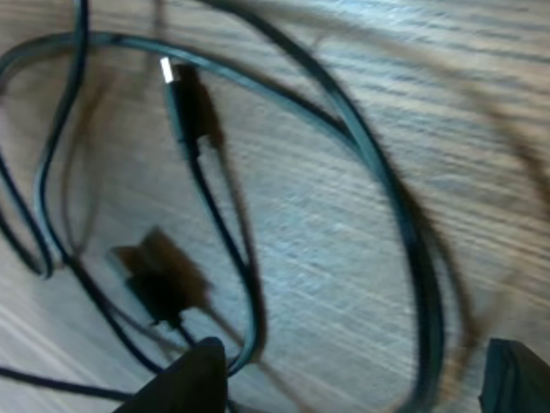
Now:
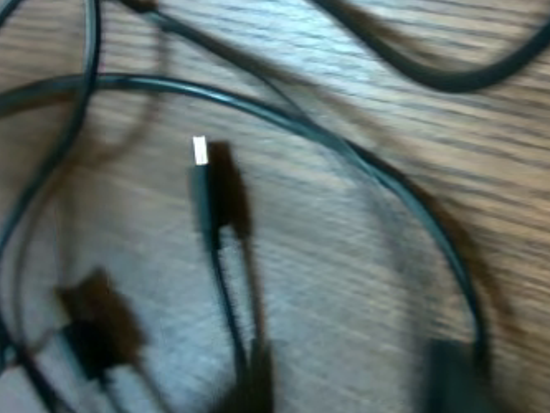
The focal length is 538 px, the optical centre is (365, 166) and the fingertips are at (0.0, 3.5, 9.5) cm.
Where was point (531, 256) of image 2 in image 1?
[448, 133]
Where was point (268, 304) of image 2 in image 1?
[244, 196]
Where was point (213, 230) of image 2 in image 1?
[190, 139]
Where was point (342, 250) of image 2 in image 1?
[295, 142]
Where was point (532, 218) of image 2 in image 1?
[448, 97]
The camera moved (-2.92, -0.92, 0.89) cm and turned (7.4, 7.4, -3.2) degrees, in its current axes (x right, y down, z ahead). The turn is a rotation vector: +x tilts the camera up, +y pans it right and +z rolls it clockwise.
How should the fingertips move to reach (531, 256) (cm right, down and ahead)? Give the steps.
Same point in image 1: (448, 133)
Lens distortion: small
Without the rotation = (448, 133) rotated by (-7.4, -7.4, 3.2) degrees = (378, 205)
Shift in x = 378 − 531 = -153 px
Pixels from centre = 378 − 365 = 13 px
Depth = (focal length × move right − pixels from centre × move ahead) ÷ shift = (538 × (-2.92) − 13 × 0.89) ÷ (-153) = (-1570.96 − 11.57) ÷ (-153) = -1582.53 ÷ (-153) = 10.3 cm
Right of the camera = (x − centre x) × depth ÷ focal length = (531 − 365) × 10.3 ÷ 538 = 3.2 cm
Down from the camera = (y − centre y) × depth ÷ focal length = (256 − 166) × 10.3 ÷ 538 = 1.7 cm
From the fingertips = (right, down, depth) − fingertips = (3.2, 1.7, 10.3) − (0.0, 3.5, 9.5) = (3.2, -1.8, 0.8) cm
If I closed now, would that point be between the fingertips? maybe
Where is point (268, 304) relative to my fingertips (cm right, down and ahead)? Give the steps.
Same point in image 1: (244, 196)
Lens distortion: small
Without the rotation = (244, 196) rotated by (-7.4, -7.4, 3.2) degrees = (162, 260)
Shift in x = 162 − 268 = -106 px
Pixels from centre = 162 − 365 = -203 px
Depth = (focal length × move right − pixels from centre × move ahead) ÷ shift = (538 × (-2.92) − (-203) × 0.89) ÷ (-106) = (-1570.96 − (-180.67)) ÷ (-106) = -1390.29 ÷ (-106) = 13.1 cm
Right of the camera = (x − centre x) × depth ÷ focal length = (268 − 365) × 13.1 ÷ 538 = -2.4 cm
Down from the camera = (y − centre y) × depth ÷ focal length = (304 − 166) × 13.1 ÷ 538 = 3.4 cm
From the fingertips = (right, down, depth) − fingertips = (-2.4, 3.4, 13.1) − (0.0, 3.5, 9.5) = (-2.4, -0.1, 3.6) cm
If I closed now, would that point be between the fingertips? no
